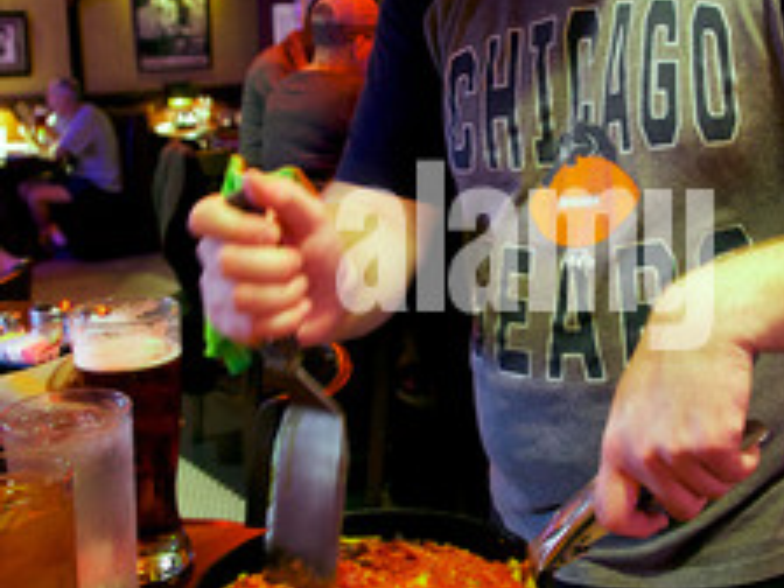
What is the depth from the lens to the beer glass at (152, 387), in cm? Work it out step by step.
Edges: (131, 300), (142, 587)
Real size across the view ≈ 34.1 cm
Size in the image = √((142 - 131)² + (587 - 300)²) = 287 px
Focal length ≈ 1040 px
Depth = focal length · real size / size in the image = 1040 · 34.1 / 287 = 123.6 cm
